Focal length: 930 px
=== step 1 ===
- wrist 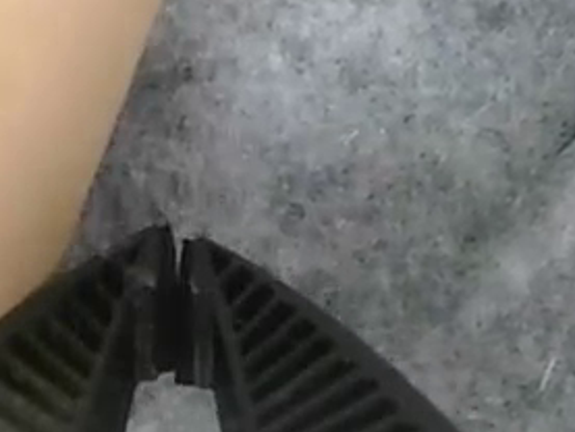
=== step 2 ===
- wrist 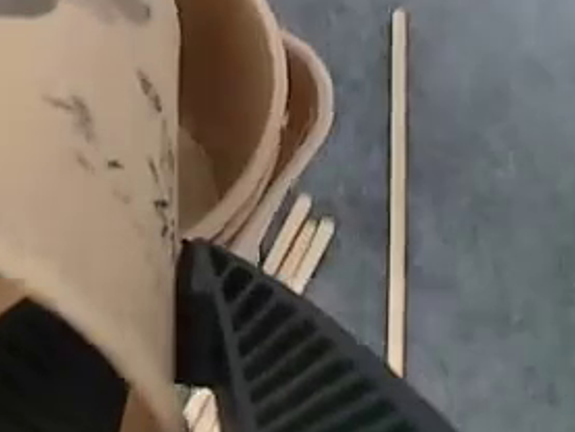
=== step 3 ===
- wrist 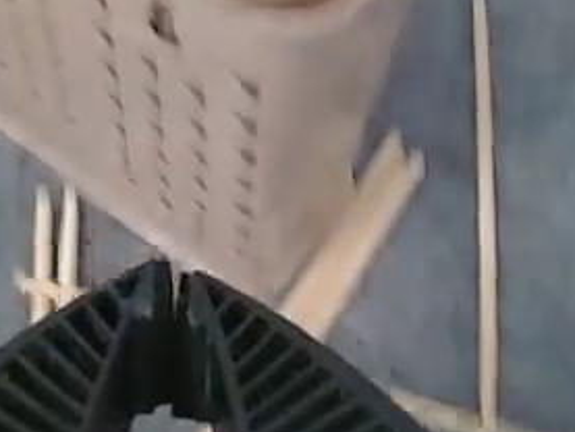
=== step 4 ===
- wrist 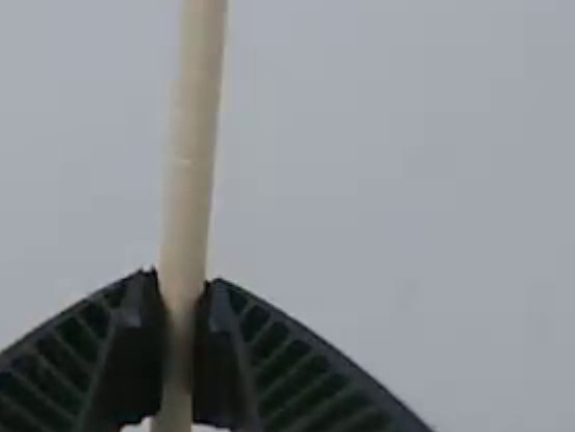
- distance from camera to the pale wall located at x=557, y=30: 13.8 in.
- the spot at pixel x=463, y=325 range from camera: 15.1 in.
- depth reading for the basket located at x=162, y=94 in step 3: 10.2 in.
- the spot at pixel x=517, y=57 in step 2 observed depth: 14.9 in.
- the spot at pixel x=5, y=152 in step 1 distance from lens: 4.2 in.
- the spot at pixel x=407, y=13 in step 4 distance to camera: 14.6 in.
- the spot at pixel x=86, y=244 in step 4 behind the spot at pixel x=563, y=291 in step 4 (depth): 3.9 in.
